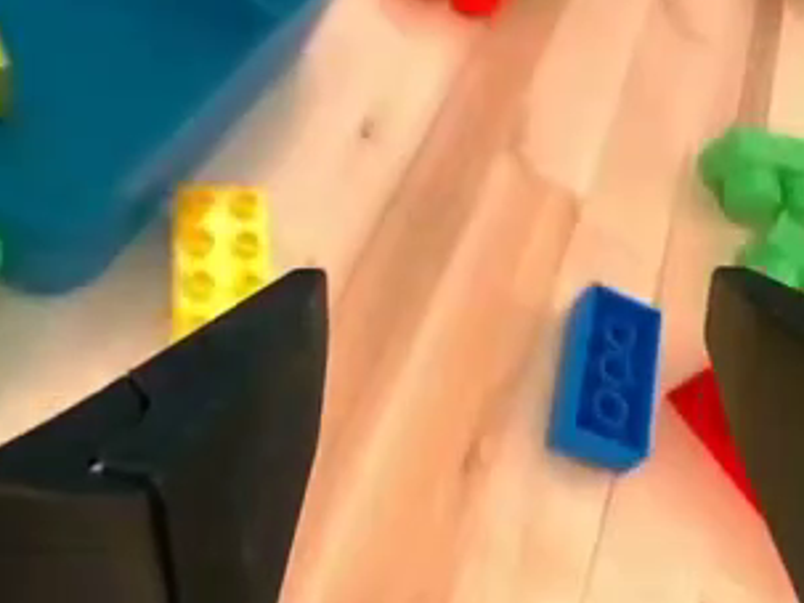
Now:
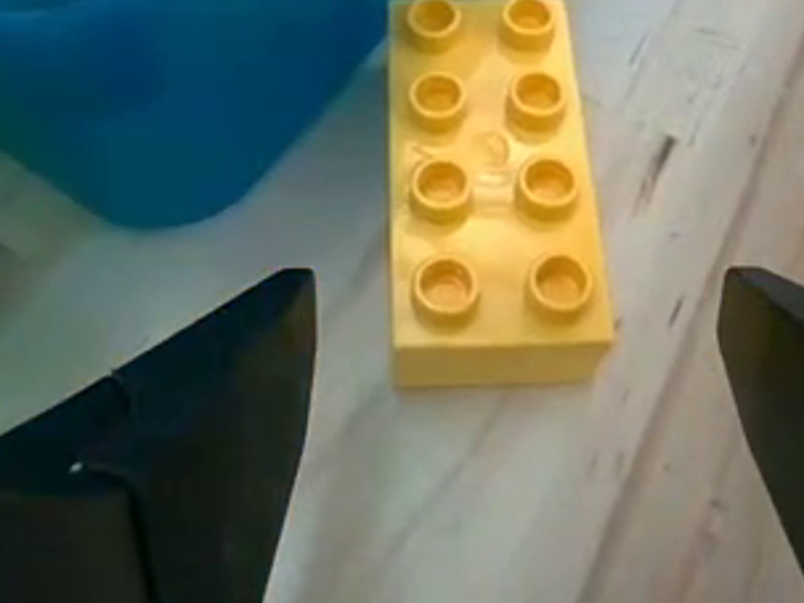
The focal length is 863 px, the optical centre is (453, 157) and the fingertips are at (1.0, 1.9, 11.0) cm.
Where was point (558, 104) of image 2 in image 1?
[256, 246]
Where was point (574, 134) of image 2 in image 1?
[263, 260]
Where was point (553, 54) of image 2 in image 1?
[256, 220]
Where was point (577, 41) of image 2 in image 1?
[268, 214]
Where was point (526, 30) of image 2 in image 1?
[243, 207]
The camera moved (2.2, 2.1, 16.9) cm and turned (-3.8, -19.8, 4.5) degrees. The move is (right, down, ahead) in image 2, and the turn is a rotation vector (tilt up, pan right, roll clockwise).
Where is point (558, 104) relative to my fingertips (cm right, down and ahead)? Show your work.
In image 1: (256, 246)
Lens distortion: small
With the camera's turn undone = (256, 246) rotated by (3.8, 19.8, -4.5) degrees = (563, 190)
Shift in y = 190 - 104 = 86 px
Pixels from centre = 190 - 157 = 33 px
Depth = (focal length * move down - pixels from centre * move ahead) / shift = (863 * 2.1 - 33 * 16.9) / 86 = (1812.3 - 557.7) / 86 = 1254.6 / 86 = 14.6 cm
Right of the camera = (x - centre x) * depth / focal length = (558 - 453) * 14.6 / 863 = 1.8 cm
Down from the camera = (y - centre y) * depth / focal length = (104 - 157) * 14.6 / 863 = -0.9 cm
Offset = (right, down, depth) - fingertips = (1.8, -0.9, 14.6) - (1.0, 1.9, 11.0) = (0.8, -2.8, 3.6) cm
Is that point where the fingertips would close? no
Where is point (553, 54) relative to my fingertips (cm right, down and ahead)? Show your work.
In image 1: (256, 220)
Lens distortion: small
With the camera's turn undone = (256, 220) rotated by (3.8, 19.8, -4.5) degrees = (561, 165)
Shift in y = 165 - 54 = 111 px
Pixels from centre = 165 - 157 = 8 px
Depth = (focal length * move down - pixels from centre * move ahead) / shift = (863 * 2.1 - 8 * 16.9) / 111 = (1812.3 - 135.2) / 111 = 1677.1 / 111 = 15.1 cm
Right of the camera = (x - centre x) * depth / focal length = (553 - 453) * 15.1 / 863 = 1.7 cm
Down from the camera = (y - centre y) * depth / focal length = (54 - 157) * 15.1 / 863 = -1.8 cm
Offset = (right, down, depth) - fingertips = (1.7, -1.8, 15.1) - (1.0, 1.9, 11.0) = (0.7, -3.7, 4.1) cm
Is that point where the fingertips would close? no
